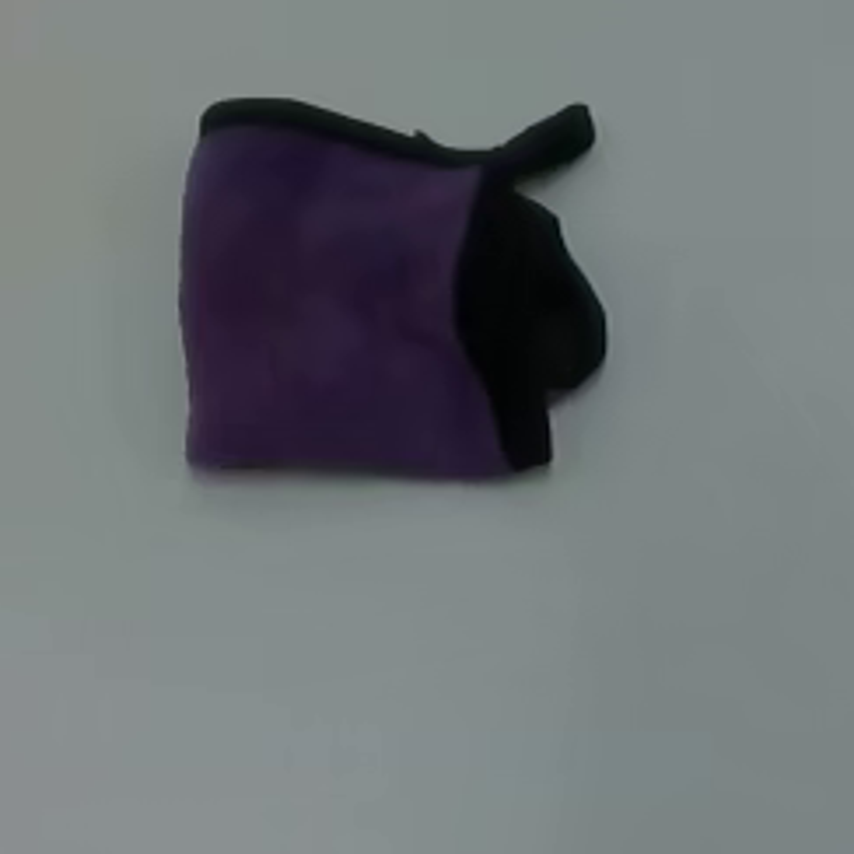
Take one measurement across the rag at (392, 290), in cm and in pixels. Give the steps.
Actual span ≈ 11.2 cm
Endpoints: (179, 286), (595, 295)
Span in pixels = sqrt((595 - 179)^2 + (295 - 286)^2) = 416 px
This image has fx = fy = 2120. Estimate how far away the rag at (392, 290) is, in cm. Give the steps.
Distance from the camera = focal length * actual span / span in pixels = 2120 * 11.2 / 416 = 57.1 cm
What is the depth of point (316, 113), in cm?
60.4
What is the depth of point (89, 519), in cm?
54.8
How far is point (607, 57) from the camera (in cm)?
63.8
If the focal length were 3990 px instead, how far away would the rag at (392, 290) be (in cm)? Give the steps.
Distance from the camera = focal length * actual span / span in pixels = 3990 * 11.2 / 416 = 107.4 cm
